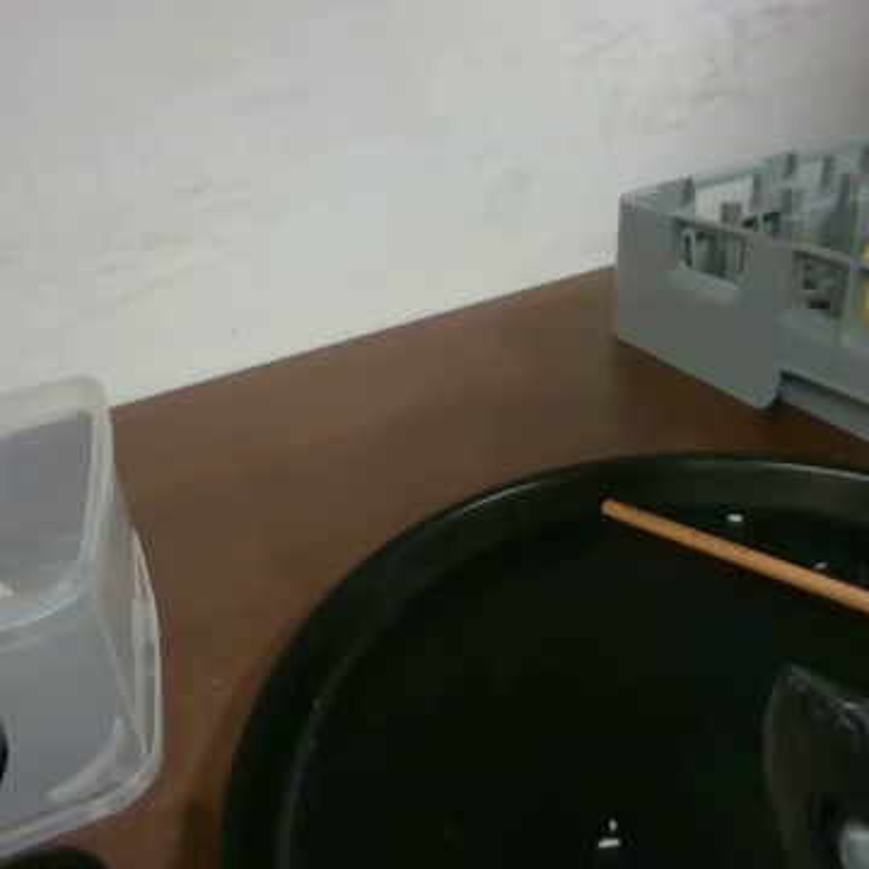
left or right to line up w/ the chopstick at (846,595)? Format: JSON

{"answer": "right"}

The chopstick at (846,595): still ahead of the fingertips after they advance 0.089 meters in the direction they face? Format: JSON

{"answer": true}

